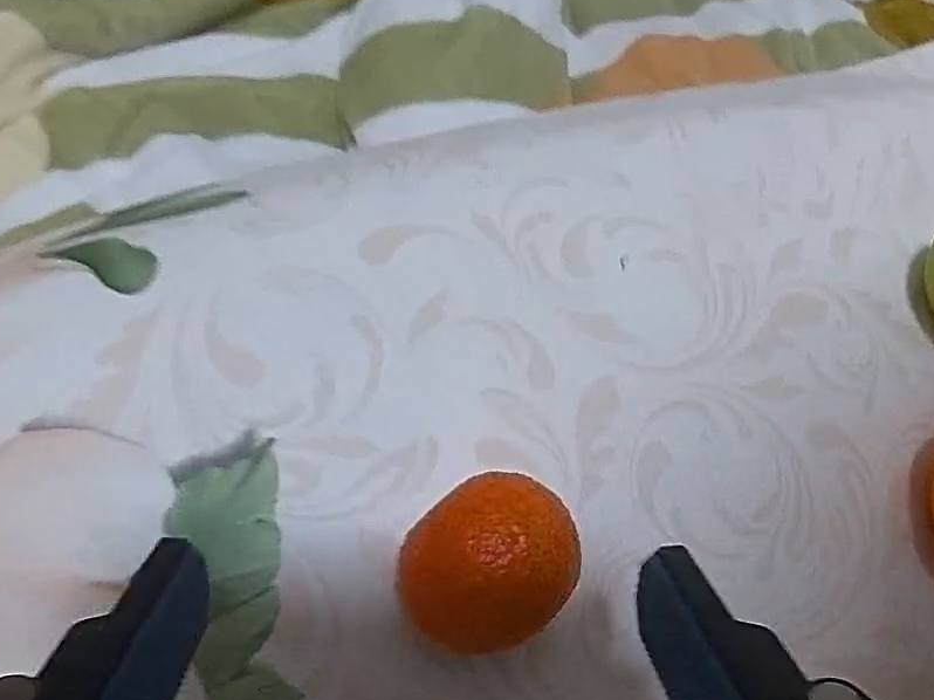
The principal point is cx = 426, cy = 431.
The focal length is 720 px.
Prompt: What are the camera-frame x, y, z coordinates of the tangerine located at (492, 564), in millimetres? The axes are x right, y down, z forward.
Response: (12, 34, 121)

